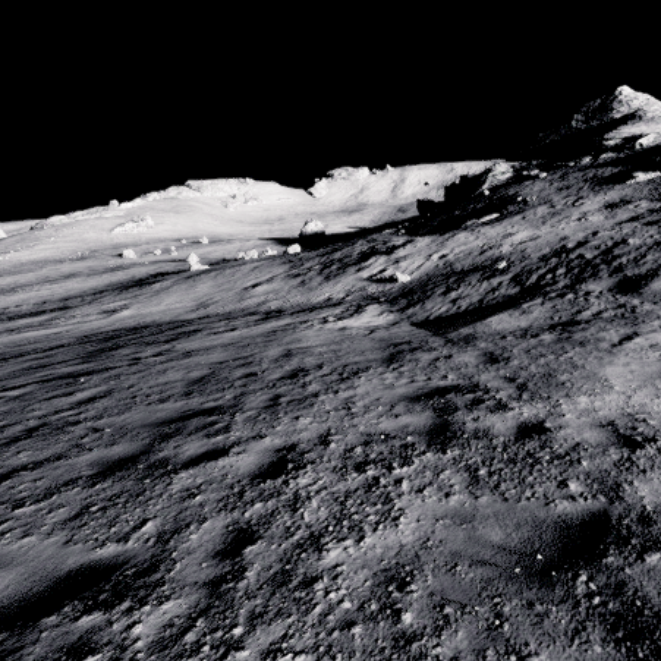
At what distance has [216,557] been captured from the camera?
4026 mm

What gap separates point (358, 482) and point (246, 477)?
1269 mm

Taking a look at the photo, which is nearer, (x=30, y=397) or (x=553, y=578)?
(x=553, y=578)

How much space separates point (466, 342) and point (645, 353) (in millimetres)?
3707

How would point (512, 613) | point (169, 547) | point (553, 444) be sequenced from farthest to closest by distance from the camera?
1. point (553, 444)
2. point (169, 547)
3. point (512, 613)

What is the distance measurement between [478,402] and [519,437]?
138cm

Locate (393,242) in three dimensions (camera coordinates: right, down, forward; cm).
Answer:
(425, -601, 3141)

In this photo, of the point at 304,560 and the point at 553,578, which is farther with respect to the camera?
the point at 304,560

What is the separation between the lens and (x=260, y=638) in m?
3.17

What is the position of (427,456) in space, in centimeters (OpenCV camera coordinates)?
(113, 145, 560)

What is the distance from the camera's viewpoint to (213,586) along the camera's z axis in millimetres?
3684

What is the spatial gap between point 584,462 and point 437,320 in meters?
10.9

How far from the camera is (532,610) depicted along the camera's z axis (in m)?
3.21

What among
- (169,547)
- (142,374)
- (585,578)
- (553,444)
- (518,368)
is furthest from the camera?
(142,374)

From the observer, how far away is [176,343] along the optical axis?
15.2m

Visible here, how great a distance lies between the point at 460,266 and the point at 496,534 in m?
20.1

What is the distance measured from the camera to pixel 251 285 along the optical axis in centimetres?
2813

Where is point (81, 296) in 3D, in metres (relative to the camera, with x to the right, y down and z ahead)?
(-18.90, -2.63, 35.31)

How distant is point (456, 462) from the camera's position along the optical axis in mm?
5408

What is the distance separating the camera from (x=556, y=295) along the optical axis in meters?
15.1

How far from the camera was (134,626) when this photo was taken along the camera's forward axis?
3376 millimetres

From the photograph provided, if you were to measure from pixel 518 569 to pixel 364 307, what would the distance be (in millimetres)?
16148

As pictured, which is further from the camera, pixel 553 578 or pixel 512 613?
pixel 553 578
